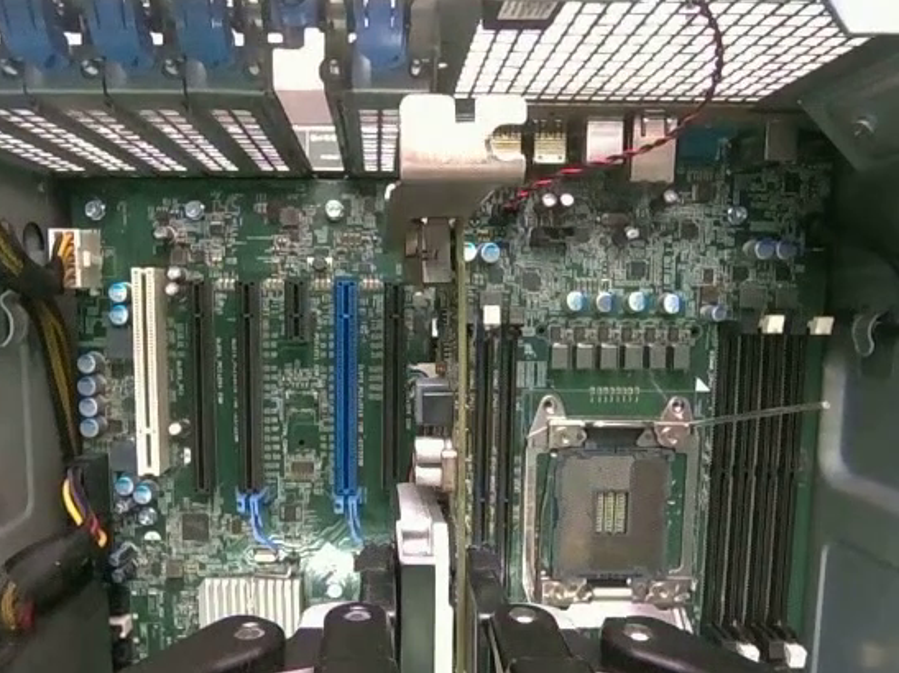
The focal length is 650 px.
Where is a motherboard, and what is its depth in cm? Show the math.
Position in the image: (270, 373)
Opposite edges: (81, 413), (721, 375)
Size in pixels = √((721 - 81)² + (413 - 375)²) = 641 px
True size ≈ 27.5 cm
Distance from the camera = focal length · true size / size in pixels = 650 · 27.5 / 641 = 27.9 cm
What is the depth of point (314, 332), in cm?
27.7
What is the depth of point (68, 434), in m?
0.272
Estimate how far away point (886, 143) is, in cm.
20.5
